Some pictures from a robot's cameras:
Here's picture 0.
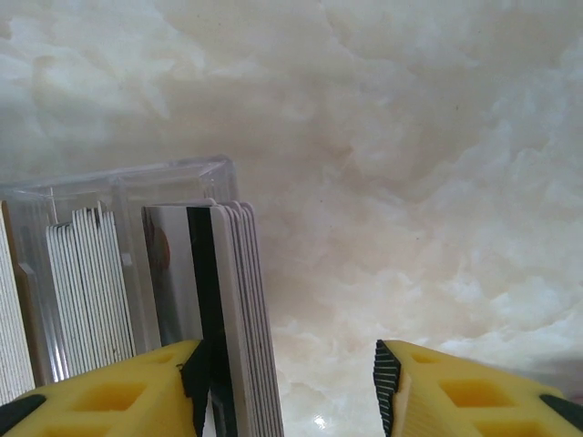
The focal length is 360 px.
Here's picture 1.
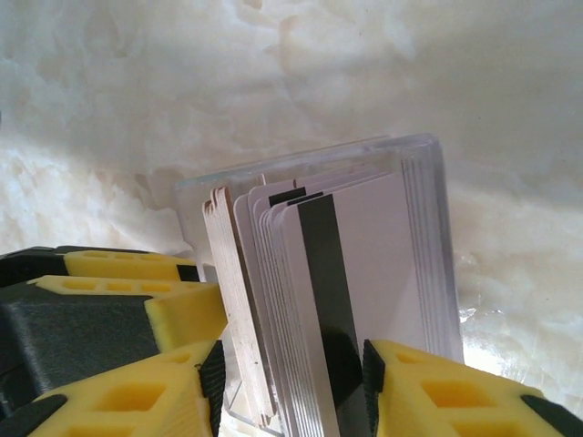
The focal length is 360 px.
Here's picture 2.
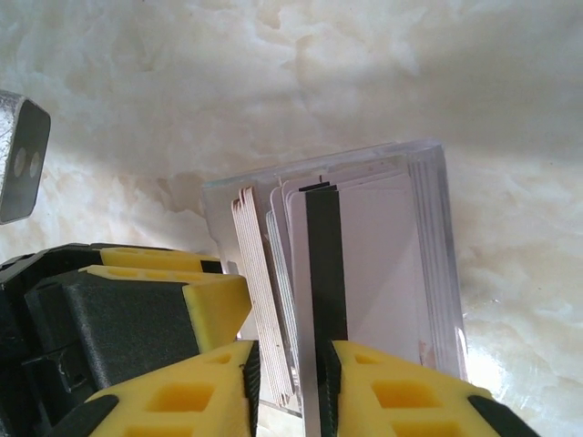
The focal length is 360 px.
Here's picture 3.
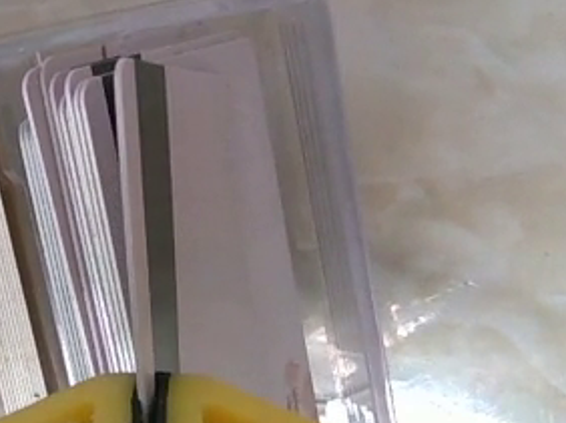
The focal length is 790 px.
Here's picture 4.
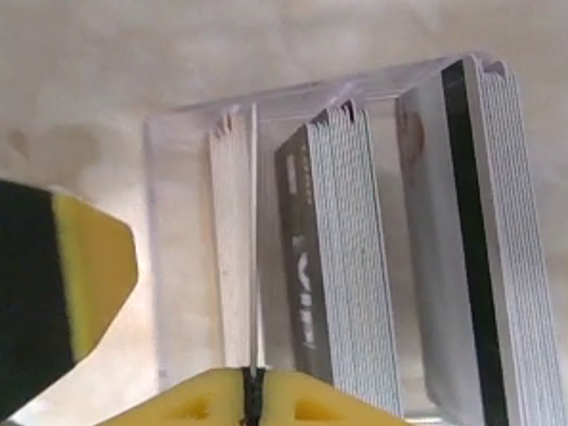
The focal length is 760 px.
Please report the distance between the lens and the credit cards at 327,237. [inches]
7.3

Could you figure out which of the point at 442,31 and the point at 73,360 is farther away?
point at 442,31

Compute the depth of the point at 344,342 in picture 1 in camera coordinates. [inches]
4.0

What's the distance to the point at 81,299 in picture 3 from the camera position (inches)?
5.1

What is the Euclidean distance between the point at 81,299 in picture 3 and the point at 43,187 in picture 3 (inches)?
0.8

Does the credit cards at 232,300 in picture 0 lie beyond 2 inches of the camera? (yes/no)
yes

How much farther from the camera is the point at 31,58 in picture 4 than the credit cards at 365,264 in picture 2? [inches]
6.9

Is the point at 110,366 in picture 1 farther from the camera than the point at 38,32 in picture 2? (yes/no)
no

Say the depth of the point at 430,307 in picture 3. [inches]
7.4

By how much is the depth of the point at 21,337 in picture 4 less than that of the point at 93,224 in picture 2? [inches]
4.7

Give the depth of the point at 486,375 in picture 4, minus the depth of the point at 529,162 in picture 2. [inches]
1.6

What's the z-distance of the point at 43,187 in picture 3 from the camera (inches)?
5.0

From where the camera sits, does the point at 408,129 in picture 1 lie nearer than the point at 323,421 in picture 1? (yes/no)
no

